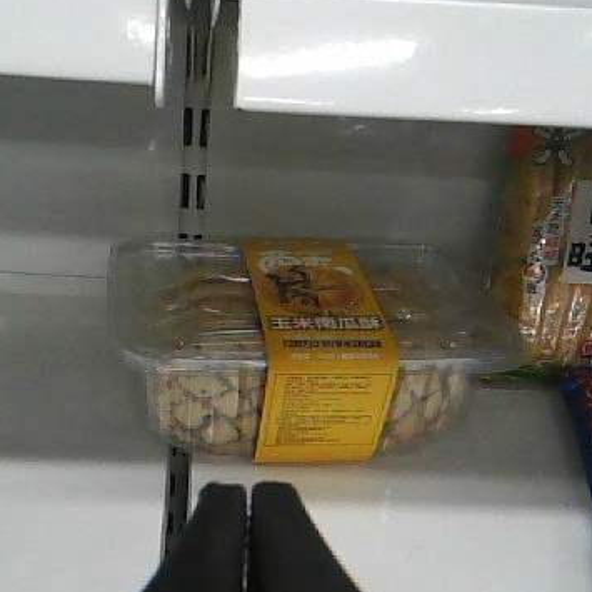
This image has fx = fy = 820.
How much jaw opening does the yellow label require? Use centimetres.
Answer: Measured across, the yellow label comes to 7.2 centimetres.
How far into the scene is the yellow label, counting from the camera? Use centimetres.
Answer: The distance from the camera to the yellow label is 44.8 centimetres.
